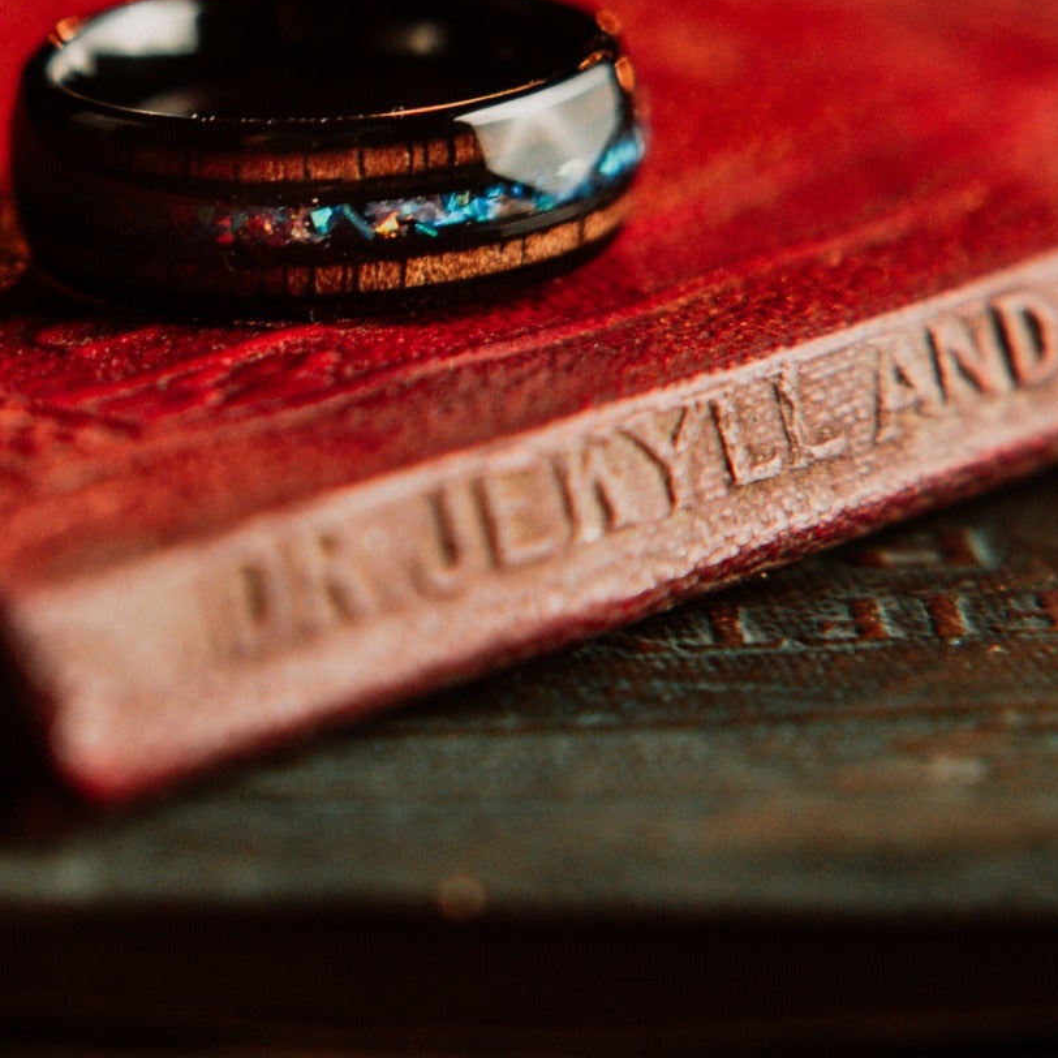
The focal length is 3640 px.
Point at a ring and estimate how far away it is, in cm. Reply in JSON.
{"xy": [319, 146], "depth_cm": 13.0}
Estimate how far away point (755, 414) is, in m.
0.133
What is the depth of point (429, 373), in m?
0.131
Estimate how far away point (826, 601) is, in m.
0.136
